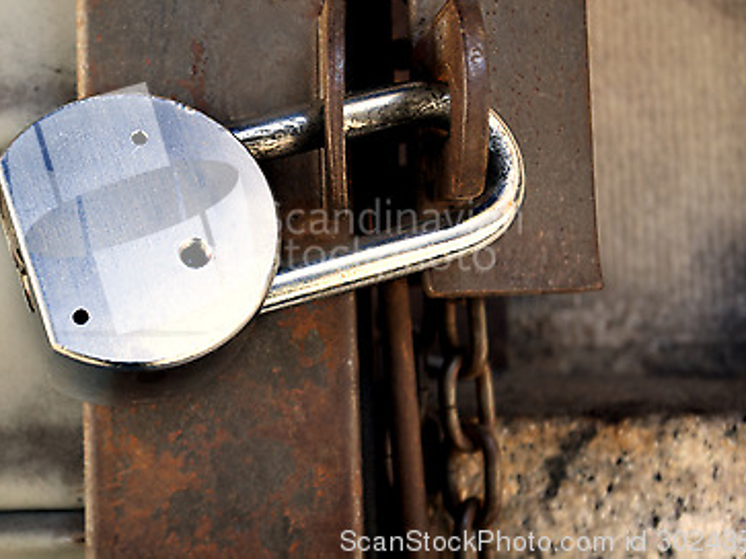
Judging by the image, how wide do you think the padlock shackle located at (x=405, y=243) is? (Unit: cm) 4.8
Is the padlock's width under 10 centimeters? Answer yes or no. yes
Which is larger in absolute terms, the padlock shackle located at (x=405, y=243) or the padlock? padlock
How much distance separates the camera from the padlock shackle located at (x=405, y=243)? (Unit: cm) 27.8
